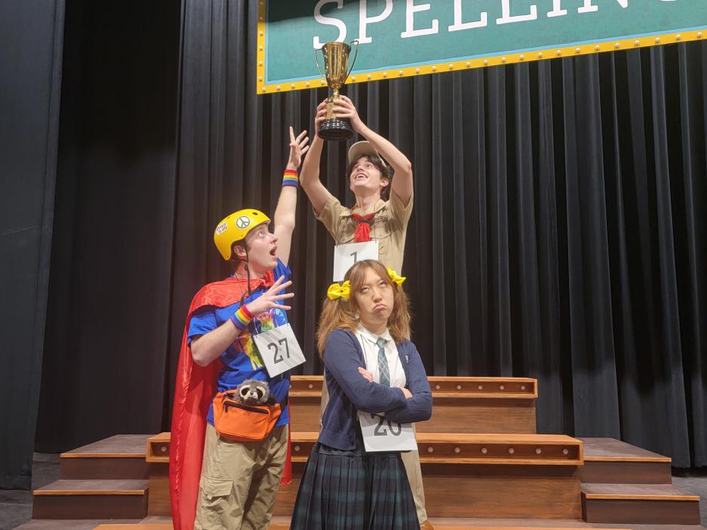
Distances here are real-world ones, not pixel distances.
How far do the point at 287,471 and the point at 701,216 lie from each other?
3.35 metres

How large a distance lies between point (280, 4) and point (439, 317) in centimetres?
222

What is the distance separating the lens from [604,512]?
252 centimetres

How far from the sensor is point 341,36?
11.6ft

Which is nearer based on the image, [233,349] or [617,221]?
[233,349]

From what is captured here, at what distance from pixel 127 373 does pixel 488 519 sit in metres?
3.01

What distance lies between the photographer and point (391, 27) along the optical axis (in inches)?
137

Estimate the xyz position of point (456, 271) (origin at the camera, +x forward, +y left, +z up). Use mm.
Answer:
(4201, -700, -41)

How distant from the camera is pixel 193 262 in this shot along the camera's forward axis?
4.34 metres

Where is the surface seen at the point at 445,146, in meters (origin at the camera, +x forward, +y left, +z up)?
(4.42, -0.66, 0.85)

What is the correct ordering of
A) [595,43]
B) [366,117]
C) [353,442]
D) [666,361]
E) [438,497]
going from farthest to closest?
[366,117] > [666,361] > [595,43] > [438,497] > [353,442]

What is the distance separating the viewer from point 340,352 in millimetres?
1585

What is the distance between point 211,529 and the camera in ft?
5.31

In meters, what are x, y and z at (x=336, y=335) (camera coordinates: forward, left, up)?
(1.63, 0.05, -0.19)

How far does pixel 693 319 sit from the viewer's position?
384 cm

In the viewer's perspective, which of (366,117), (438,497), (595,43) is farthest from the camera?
(366,117)

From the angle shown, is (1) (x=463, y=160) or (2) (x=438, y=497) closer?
(2) (x=438, y=497)

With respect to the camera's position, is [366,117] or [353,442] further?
[366,117]

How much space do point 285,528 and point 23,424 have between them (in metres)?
1.86

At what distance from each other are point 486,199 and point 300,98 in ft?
5.26

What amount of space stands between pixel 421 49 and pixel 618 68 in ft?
5.78

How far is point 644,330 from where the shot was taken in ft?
13.1

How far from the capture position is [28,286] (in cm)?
341
